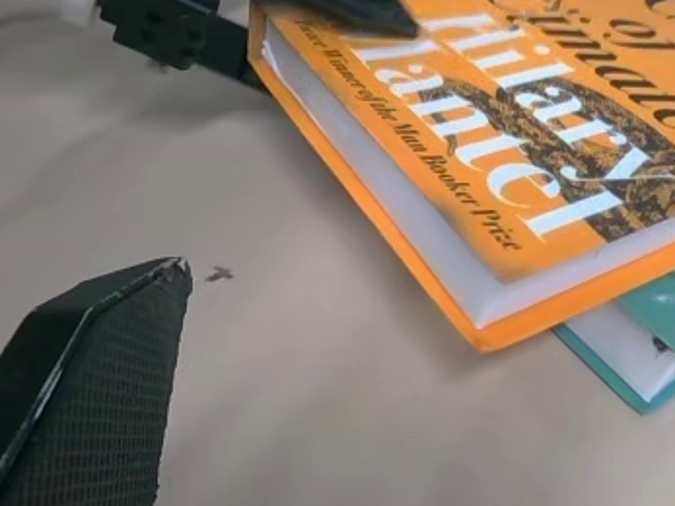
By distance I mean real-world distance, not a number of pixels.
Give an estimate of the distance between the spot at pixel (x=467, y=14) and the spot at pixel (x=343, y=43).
0.060 metres

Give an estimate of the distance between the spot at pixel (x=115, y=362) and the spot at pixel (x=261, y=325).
0.176 metres

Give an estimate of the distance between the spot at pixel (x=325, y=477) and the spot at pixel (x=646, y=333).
0.111 metres

